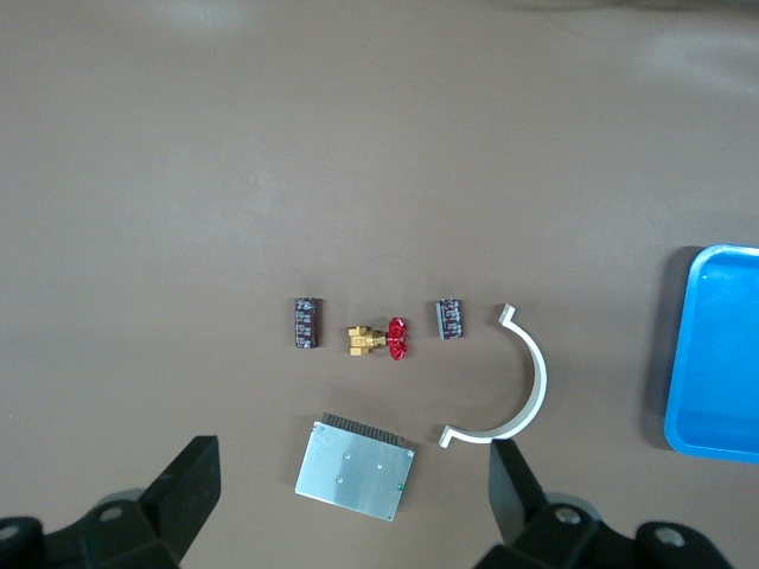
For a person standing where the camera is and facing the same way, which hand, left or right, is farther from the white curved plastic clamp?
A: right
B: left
B
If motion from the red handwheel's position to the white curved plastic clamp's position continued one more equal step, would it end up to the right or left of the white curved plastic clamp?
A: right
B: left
A
